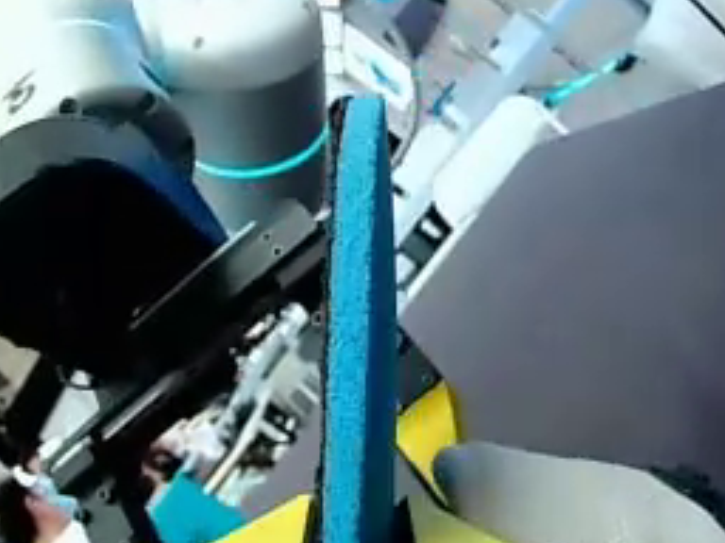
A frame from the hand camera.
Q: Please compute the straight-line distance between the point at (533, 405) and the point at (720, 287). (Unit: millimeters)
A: 147
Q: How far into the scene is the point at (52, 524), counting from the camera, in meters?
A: 1.302
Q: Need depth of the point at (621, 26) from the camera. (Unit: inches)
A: 111.3
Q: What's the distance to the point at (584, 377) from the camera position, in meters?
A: 0.334
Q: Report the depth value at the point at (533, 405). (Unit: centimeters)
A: 36.7
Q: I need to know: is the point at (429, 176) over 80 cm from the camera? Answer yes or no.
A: yes
